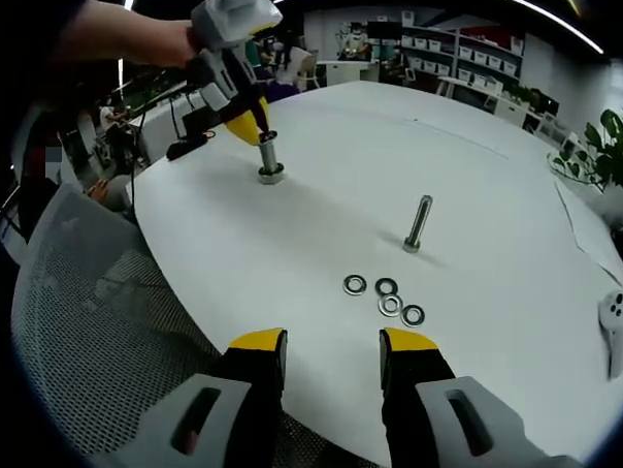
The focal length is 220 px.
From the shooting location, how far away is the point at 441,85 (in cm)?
208.8

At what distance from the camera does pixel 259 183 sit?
0.981ft

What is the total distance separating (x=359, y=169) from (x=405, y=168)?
7.3 centimetres

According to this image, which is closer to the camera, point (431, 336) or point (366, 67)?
point (431, 336)

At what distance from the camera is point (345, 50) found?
3.396 m

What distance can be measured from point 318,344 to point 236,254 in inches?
4.77

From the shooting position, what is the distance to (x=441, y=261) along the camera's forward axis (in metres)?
0.182

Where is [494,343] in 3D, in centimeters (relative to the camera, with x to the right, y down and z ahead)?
(15.4, 9.4, 11.7)

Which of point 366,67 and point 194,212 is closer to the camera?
point 194,212

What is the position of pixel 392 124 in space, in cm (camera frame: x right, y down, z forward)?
(18.3, -25.3, 43.2)

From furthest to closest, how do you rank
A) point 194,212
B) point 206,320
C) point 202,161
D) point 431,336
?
1. point 202,161
2. point 194,212
3. point 206,320
4. point 431,336

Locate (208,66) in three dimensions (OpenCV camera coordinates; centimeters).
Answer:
(-10.2, -16.0, 14.6)

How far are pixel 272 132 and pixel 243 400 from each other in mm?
276

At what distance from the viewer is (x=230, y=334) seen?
0.512ft

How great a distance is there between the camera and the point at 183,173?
0.368 meters

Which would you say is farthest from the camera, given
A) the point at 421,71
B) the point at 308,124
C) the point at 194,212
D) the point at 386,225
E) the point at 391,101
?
the point at 421,71

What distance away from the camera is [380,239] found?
0.688 feet

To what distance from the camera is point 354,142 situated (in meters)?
0.367

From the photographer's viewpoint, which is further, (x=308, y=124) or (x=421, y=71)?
(x=421, y=71)

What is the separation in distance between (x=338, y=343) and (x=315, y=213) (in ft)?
0.472

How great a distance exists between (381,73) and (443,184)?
4.471 meters

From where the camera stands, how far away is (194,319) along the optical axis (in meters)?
0.165

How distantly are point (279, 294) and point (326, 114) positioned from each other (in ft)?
1.596
